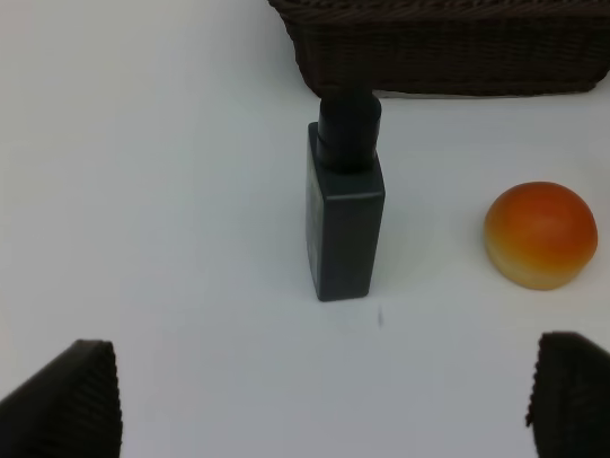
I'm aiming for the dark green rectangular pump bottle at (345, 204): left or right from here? Right
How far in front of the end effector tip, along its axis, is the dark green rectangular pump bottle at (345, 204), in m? 0.211 meters
